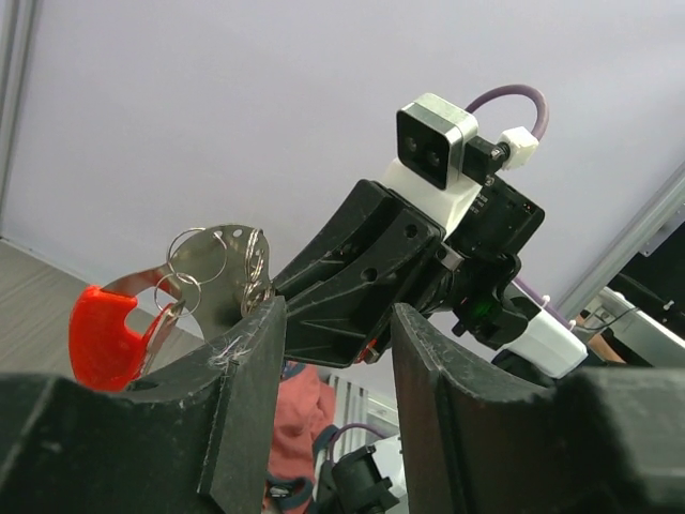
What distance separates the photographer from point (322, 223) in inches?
29.26

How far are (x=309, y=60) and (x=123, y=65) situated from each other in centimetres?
30.0

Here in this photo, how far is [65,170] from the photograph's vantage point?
2.431ft

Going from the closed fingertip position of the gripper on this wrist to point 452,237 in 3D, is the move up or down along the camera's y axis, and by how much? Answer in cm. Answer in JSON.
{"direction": "up", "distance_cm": 3.3}

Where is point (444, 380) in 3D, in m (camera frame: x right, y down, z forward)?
(0.019, 0.022, 0.077)

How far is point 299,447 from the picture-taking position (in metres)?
0.656

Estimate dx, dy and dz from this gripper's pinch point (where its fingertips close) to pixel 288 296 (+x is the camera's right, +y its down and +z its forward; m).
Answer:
(-0.027, 0.003, 0.077)

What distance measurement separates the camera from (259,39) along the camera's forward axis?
63.1 cm

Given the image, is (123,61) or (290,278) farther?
(123,61)

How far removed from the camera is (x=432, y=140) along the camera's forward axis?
0.227m

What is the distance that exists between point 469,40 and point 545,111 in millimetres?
423

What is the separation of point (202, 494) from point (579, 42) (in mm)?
732

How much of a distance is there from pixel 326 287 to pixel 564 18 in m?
0.605

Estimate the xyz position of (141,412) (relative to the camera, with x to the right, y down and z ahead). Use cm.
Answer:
(-2.2, 1.7, 4.6)

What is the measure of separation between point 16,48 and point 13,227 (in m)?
0.331

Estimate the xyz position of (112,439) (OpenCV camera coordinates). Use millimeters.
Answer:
(-25, 20, 45)

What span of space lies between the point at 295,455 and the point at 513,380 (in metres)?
0.645

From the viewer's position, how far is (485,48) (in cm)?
61.2

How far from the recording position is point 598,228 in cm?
70.7

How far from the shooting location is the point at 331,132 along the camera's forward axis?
678 mm

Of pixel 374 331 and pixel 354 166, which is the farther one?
pixel 354 166

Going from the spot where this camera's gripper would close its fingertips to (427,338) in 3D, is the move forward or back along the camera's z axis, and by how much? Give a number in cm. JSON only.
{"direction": "back", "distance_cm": 4.6}

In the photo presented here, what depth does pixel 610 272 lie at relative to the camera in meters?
0.714

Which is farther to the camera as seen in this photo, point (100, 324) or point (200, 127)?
point (200, 127)

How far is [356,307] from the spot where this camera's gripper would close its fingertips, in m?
0.092

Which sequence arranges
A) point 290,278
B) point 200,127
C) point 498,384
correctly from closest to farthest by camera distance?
1. point 498,384
2. point 290,278
3. point 200,127

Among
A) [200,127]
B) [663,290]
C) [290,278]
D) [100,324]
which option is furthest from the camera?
[663,290]
